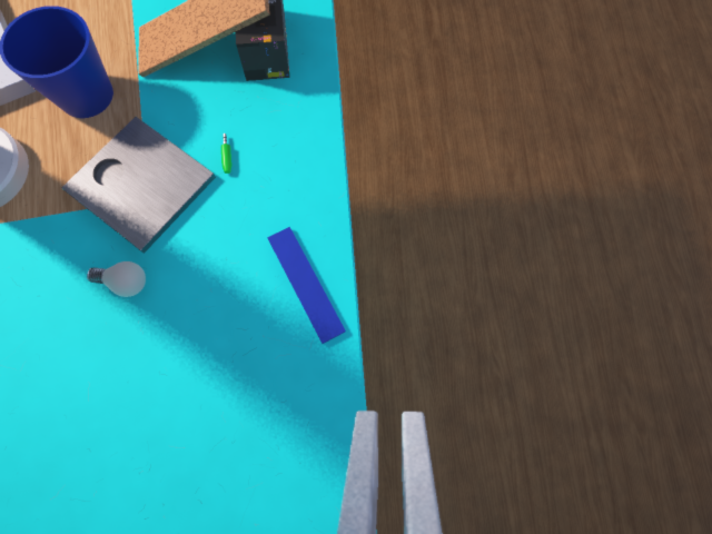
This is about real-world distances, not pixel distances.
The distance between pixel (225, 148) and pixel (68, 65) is 7.3 inches.
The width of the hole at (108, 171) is 1.2 inches.
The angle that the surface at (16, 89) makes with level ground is 89°.
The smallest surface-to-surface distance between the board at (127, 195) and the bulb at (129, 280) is 0.6 inches.
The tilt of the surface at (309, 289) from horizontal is 0°.
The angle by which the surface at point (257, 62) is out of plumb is 0°.
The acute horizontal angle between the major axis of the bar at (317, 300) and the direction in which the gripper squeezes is 61°.
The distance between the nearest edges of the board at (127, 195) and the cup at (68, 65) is 1.4 inches.
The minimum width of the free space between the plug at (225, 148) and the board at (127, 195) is 0.4 inches.
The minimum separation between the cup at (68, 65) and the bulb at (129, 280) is 6.5 inches.
